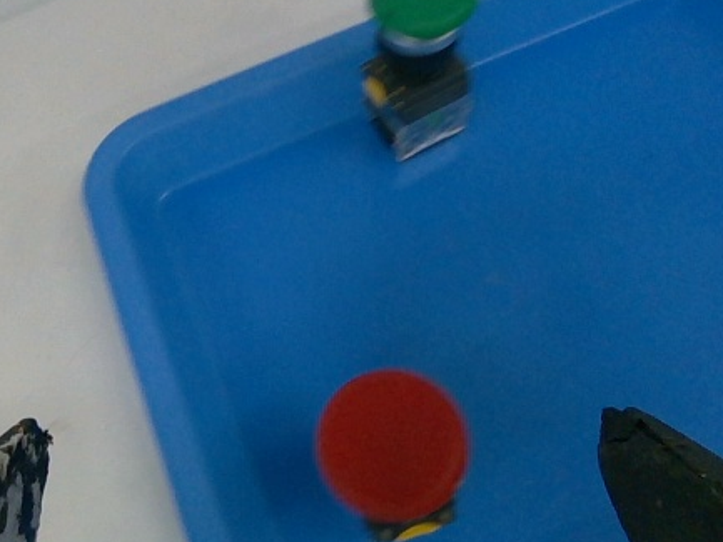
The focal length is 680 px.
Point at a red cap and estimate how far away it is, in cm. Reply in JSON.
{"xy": [393, 439], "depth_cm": 16.4}
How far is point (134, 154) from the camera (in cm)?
28.3
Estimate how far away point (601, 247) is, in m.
0.260
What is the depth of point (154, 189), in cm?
29.5
